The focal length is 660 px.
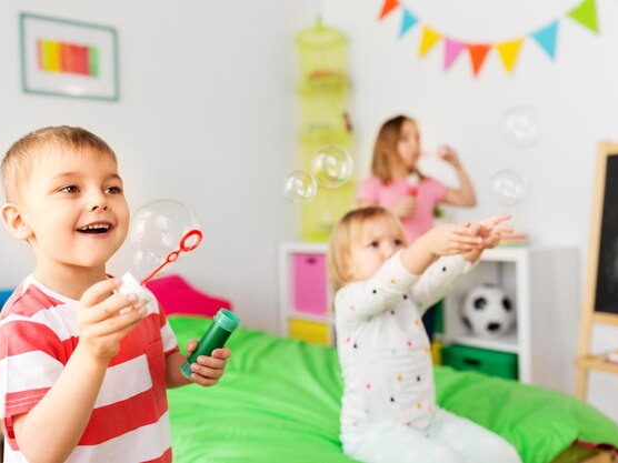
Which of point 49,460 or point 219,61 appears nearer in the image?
point 49,460

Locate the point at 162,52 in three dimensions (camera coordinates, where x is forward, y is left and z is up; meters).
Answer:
(3.30, 0.73, 0.89)

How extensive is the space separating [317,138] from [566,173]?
1.36 m

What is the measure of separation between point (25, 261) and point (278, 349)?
1195 mm

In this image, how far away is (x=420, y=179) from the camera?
282 centimetres

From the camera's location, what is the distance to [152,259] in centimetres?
97

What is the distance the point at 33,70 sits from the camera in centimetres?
285

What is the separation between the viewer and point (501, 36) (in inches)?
121

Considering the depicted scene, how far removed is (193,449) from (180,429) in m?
0.14

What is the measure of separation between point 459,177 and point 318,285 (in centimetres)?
101

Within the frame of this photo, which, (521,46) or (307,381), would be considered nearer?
(307,381)

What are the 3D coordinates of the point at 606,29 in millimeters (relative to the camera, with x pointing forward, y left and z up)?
(2722, -1206, 821)

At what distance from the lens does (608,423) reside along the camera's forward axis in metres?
1.82

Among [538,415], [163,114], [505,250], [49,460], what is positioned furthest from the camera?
[163,114]

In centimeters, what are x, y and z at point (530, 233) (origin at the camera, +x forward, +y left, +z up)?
(299, -99, -1)

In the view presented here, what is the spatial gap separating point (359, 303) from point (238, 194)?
218 centimetres

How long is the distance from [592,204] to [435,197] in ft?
2.00

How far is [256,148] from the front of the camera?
3686 millimetres

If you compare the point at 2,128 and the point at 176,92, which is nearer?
the point at 2,128

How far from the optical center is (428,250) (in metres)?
1.37

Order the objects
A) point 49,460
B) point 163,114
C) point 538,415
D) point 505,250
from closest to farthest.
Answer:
1. point 49,460
2. point 538,415
3. point 505,250
4. point 163,114

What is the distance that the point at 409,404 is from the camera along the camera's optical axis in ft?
5.04

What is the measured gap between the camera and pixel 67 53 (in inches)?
117
